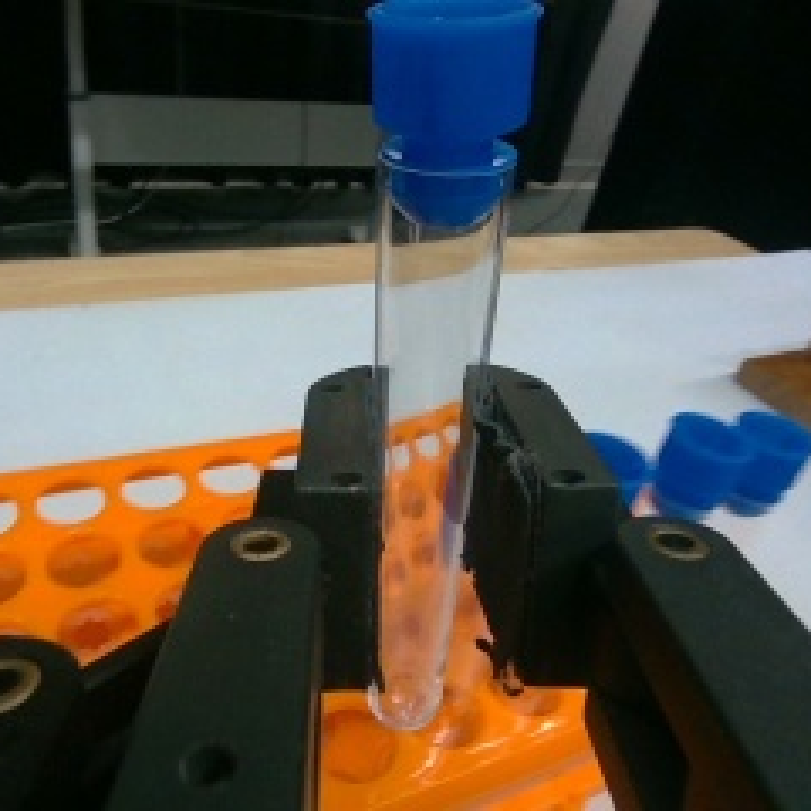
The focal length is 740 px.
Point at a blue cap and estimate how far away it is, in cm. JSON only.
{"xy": [785, 444], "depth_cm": 15.3}
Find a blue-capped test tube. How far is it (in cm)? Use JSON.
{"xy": [451, 42], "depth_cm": 5.9}
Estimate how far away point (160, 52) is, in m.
1.783
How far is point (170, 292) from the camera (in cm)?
44.7
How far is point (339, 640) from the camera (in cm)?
8.5
